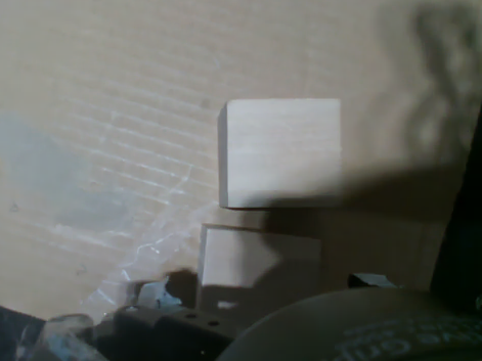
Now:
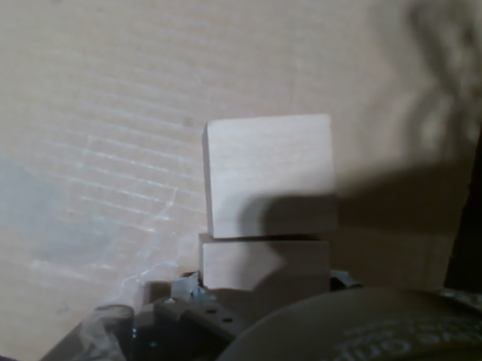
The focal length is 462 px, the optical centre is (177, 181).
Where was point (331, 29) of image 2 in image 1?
[342, 24]
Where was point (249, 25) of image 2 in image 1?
[266, 16]
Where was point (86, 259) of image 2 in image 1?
[105, 226]
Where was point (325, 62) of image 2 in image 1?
[336, 55]
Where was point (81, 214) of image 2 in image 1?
[102, 184]
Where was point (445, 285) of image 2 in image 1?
[435, 271]
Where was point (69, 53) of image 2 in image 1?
[97, 34]
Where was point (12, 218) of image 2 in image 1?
[38, 185]
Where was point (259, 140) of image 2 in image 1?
[273, 120]
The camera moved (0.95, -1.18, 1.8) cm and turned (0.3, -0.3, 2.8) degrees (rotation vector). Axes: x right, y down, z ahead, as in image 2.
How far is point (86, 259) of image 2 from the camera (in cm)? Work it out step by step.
In image 1: (105, 226)
Lens distortion: small
Without the rotation = (105, 226) rotated by (-0.3, 0.3, -2.8) degrees = (110, 232)
Shift in y = 232 - 259 = -27 px
Pixels from centre = 232 - 181 = 51 px
Depth = (focal length * move down - pixels from centre * move ahead) / shift = (462 * (-1.18) - 51 * 1.8) / (-27) = (-545.16 - 91.8) / (-27) = -636.96 / (-27) = 23.6 cm
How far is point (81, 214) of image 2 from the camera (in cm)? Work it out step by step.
In image 1: (102, 184)
Lens distortion: small
Without the rotation = (102, 184) rotated by (-0.3, 0.3, -2.8) degrees = (105, 190)
Shift in x = 105 - 81 = 24 px
Pixels from centre = 105 - 177 = -72 px
Depth = (focal length * move right - pixels from centre * move ahead) / shift = (462 * 0.95 - (-72) * 1.8) / 24 = (438.9 - (-129.6)) / 24 = 568.5 / 24 = 23.7 cm
